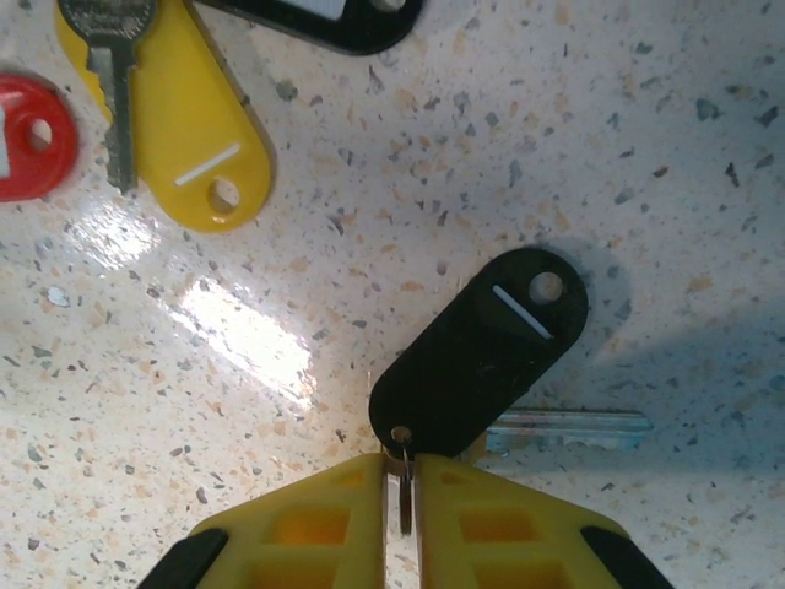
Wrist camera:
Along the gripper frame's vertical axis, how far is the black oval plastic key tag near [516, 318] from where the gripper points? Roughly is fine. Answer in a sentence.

For the arm to point straight at the black oval plastic key tag near [516, 318], its up/down shift in the gripper frame is 3 cm up.

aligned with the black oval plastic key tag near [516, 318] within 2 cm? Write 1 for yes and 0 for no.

0

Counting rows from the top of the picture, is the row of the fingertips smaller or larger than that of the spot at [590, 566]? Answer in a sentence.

The row number is smaller for the fingertips.

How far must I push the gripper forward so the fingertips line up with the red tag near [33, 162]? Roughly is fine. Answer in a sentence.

Along the gripper's pointing direction, the red tag near [33, 162] lies ahead of the fingertips by 2 cm.

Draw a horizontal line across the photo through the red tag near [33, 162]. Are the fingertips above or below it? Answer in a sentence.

The fingertips appear below the red tag near [33, 162] in the photo.

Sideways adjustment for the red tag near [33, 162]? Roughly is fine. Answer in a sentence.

I need to move sideways to line up with the red tag near [33, 162], and the move is 7 cm left.

